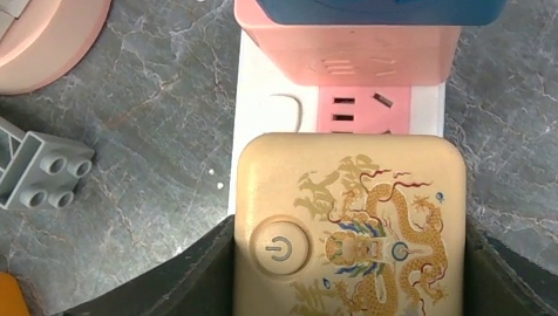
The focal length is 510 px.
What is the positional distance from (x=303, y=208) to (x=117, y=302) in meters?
0.047

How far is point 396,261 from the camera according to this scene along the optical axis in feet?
0.377

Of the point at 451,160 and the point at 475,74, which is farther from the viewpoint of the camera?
the point at 475,74

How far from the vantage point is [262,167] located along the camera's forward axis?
0.124 meters

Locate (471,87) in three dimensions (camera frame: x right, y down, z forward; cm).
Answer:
(8.0, -2.9, 20.1)

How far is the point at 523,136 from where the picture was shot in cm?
19.3

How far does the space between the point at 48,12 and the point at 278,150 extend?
14.8 centimetres

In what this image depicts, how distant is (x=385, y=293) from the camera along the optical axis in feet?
0.377

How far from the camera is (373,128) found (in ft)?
0.564

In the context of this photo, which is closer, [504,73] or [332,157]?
[332,157]

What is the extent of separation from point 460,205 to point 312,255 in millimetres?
37

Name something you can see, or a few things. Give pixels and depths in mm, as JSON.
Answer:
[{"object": "gold plug", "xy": [348, 248], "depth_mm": 118}, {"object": "pink adapter", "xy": [342, 55], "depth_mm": 149}]

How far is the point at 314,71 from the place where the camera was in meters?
0.167

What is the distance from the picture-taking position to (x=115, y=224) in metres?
0.238

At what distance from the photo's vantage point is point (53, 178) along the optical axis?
9.00 inches

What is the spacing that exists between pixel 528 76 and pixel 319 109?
0.089 meters

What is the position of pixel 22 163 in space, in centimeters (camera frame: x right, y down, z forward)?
(-10.1, 0.2, 22.0)

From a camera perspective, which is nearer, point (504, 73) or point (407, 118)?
point (407, 118)
